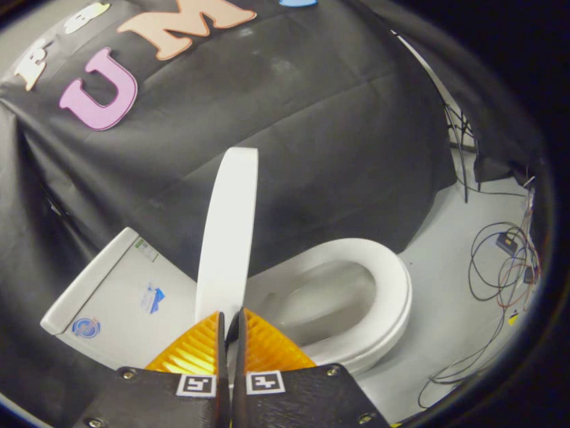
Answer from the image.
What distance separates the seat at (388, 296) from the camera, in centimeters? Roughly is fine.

32

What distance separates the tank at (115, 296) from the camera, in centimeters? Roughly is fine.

29

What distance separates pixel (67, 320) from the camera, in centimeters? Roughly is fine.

17

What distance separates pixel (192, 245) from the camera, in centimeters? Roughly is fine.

76

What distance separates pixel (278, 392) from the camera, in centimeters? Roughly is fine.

5

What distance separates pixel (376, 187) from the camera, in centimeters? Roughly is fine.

69

